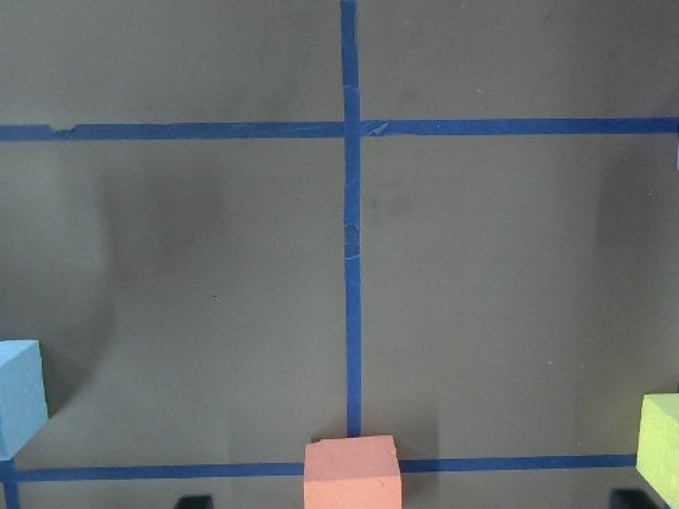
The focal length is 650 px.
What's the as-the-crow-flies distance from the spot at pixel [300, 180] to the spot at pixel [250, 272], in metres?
0.070 m
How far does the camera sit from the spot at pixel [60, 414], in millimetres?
454 mm
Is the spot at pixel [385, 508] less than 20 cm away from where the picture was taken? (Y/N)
N
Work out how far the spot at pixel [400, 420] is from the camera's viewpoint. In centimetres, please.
45.6 cm
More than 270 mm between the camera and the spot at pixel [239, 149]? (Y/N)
Y
